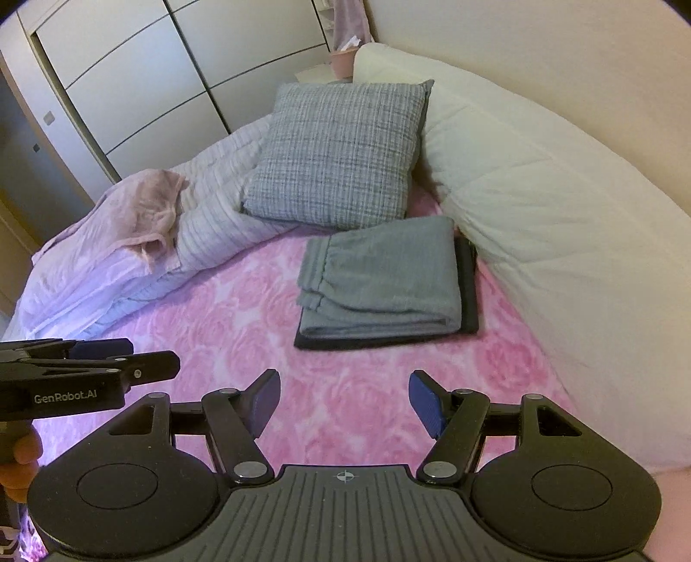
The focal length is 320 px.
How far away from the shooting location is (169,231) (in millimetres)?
786

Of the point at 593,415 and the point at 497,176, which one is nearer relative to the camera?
the point at 593,415

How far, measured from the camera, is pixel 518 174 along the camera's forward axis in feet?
1.482

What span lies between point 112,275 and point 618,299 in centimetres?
106.8

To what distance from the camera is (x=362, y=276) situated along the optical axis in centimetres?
58.1

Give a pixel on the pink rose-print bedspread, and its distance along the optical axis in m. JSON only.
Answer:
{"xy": [216, 329], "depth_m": 0.711}

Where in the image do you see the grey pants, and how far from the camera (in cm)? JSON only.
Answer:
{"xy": [379, 277], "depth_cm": 57.1}

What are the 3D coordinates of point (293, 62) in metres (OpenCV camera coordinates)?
(-0.343, -1.522, 1.649)

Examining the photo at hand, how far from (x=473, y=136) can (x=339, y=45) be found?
1.186 m

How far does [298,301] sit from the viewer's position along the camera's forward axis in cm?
61.2

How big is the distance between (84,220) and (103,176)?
1306 millimetres

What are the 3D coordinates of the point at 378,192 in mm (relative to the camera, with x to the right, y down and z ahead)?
(66, -228, 662)

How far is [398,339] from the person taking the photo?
551mm

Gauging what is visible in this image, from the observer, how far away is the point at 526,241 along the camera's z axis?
462mm

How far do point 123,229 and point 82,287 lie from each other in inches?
9.23

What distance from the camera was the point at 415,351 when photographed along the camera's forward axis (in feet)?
1.772

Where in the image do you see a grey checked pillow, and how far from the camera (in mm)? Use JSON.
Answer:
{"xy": [341, 156], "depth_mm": 662}

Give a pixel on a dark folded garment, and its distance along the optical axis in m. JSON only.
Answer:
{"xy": [468, 285], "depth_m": 0.547}

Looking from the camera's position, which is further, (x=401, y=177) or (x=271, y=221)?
(x=271, y=221)

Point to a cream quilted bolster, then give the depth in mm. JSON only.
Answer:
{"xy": [561, 216], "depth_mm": 386}

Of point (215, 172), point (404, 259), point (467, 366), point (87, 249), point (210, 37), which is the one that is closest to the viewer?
point (467, 366)

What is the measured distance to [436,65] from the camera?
65.4cm
